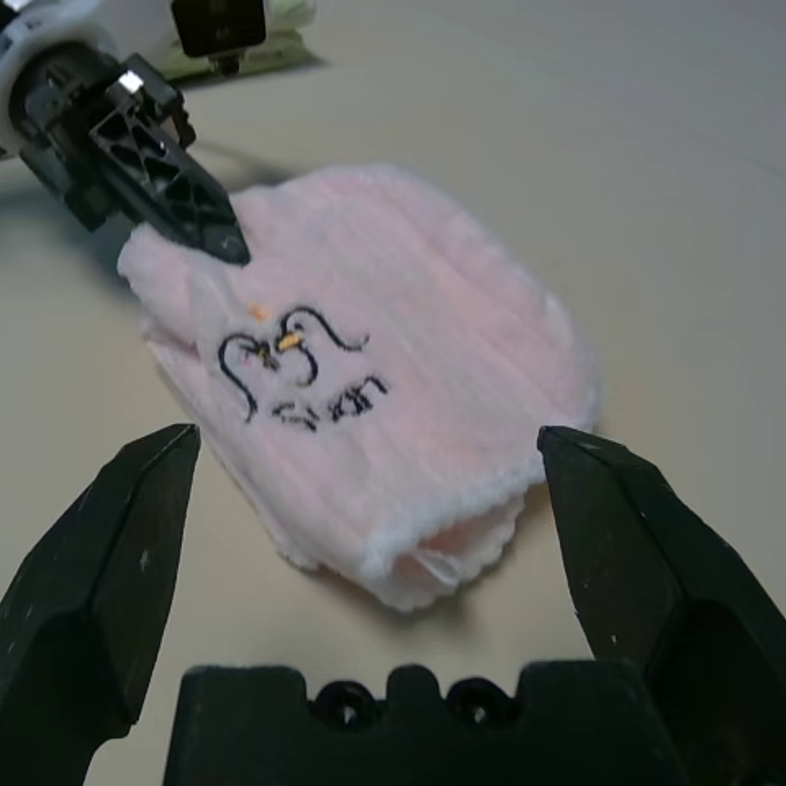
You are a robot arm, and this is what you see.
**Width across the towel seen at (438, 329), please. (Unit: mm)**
139 mm.

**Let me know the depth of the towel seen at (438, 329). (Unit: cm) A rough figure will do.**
24 cm.

